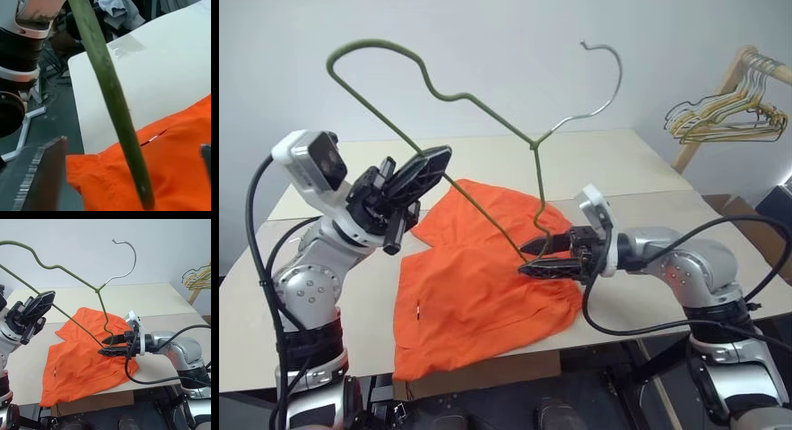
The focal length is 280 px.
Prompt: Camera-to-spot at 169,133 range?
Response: 31cm.

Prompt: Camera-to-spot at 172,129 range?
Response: 31cm.

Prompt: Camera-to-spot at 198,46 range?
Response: 50cm.

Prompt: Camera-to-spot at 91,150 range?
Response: 37cm.

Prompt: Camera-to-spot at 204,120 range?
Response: 30cm.

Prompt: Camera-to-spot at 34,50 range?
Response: 31cm.

